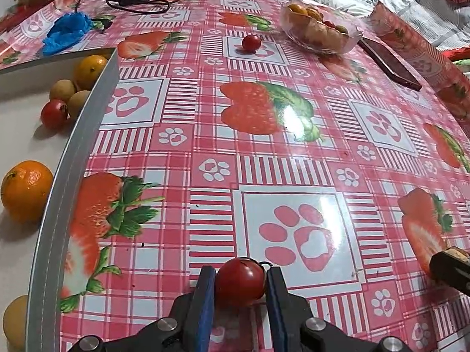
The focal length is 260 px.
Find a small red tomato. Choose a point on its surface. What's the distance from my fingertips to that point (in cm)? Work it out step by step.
Where the fingertips would meet: at (238, 278), depth ~ 13.1 cm
Small red tomato: at (240, 279), depth ~ 10.7 cm
Ahead = object depth - fingertip depth = 10.7 - 13.1 = -2.4 cm
Right of the fingertips ~ 0.1 cm
Down from the fingertips ~ -0.6 cm
Distance = sqrt(ahead**2 + right**2 + down**2) = sqrt((-2.4)**2 + 0.1**2 + (-0.6)**2) = 2.5 cm
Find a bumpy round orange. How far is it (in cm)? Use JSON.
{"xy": [26, 184], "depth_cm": 10.1}
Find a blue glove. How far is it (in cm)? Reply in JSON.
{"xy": [68, 30], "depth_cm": 23.8}
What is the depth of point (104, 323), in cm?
10.5
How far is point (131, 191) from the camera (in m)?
0.144
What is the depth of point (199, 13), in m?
0.318
